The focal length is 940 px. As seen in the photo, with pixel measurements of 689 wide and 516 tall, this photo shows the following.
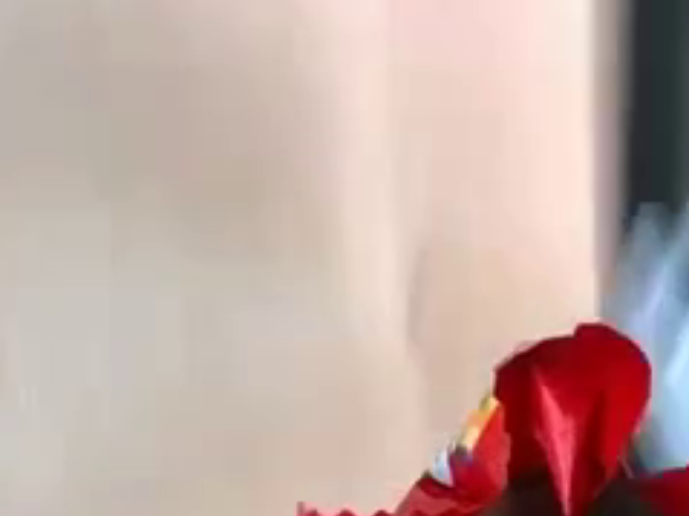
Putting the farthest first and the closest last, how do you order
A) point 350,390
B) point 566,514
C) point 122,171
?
1. point 350,390
2. point 122,171
3. point 566,514

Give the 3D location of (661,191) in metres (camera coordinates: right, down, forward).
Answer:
(0.075, -0.016, 0.217)

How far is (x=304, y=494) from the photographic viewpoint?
0.727 feet

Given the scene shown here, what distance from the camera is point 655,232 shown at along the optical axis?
22.0cm

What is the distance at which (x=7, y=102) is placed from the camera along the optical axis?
0.183 m

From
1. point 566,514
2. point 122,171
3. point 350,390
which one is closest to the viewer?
point 566,514

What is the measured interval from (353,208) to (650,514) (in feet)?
0.413

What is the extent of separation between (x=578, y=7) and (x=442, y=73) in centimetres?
3.3

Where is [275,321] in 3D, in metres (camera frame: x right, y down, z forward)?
(-0.014, 0.014, 0.207)

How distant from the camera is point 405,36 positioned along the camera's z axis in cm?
19.4

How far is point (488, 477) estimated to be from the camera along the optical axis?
10.4 cm

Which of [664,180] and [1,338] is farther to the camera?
[664,180]

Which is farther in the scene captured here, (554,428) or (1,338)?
(1,338)

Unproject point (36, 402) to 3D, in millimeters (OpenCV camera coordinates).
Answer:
(-62, 30, 201)

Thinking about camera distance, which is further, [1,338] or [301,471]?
[301,471]

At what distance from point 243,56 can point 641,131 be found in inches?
3.53

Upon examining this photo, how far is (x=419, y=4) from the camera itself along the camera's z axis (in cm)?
19.3

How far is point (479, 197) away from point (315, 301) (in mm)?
43

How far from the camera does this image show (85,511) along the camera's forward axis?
0.210m

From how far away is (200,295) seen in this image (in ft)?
0.661

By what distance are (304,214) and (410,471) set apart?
7.0 centimetres

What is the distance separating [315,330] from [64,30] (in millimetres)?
76

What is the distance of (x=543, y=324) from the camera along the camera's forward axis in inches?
8.71
